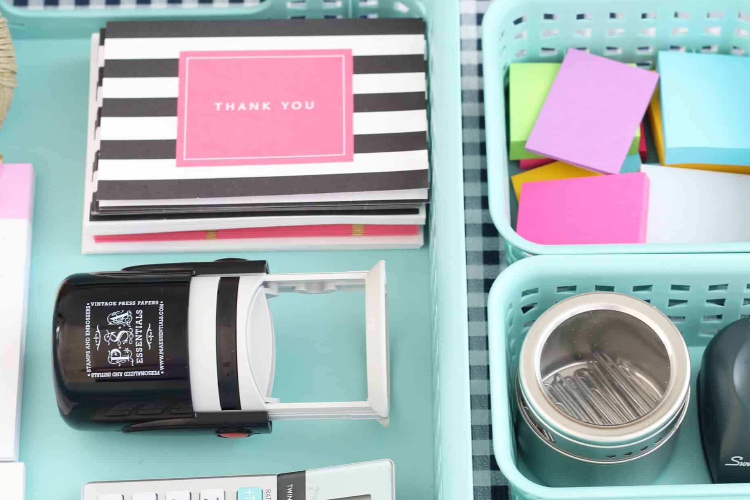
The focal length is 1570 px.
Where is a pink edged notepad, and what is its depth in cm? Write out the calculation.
Pixel: (585, 210)
Opposite edges: (518, 215), (647, 206)
Size in the image = √((647 − 518)² + (215 − 206)²) = 129 px
Physical size ≈ 4.9 cm
Distance = focal length × physical size ÷ size in the image = 1570 × 4.9 ÷ 129 = 59.6 cm
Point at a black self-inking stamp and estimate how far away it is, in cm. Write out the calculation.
Pixel: (195, 346)
Opposite edges: (52, 349), (388, 343)
Size in the image = √((388 − 52)² + (349 − 343)²) = 336 px
Physical size ≈ 11.7 cm
Distance = focal length × physical size ÷ size in the image = 1570 × 11.7 ÷ 336 = 54.7 cm
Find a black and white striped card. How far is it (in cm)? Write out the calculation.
Pixel: (263, 115)
Opposite edges: (98, 121), (424, 112)
Size in the image = √((424 − 98)² + (121 − 112)²) = 326 px
Physical size ≈ 12.4 cm
Distance = focal length × physical size ÷ size in the image = 1570 × 12.4 ÷ 326 = 59.7 cm
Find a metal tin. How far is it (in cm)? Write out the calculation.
Pixel: (601, 392)
Opposite edges: (579, 485), (622, 294)
Size in the image = √((622 − 579)² + (485 − 294)²) = 196 px
Physical size ≈ 6.7 cm
Distance = focal length × physical size ÷ size in the image = 1570 × 6.7 ÷ 196 = 53.7 cm
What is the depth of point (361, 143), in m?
0.593
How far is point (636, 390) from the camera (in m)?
0.553
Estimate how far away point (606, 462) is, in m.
0.528
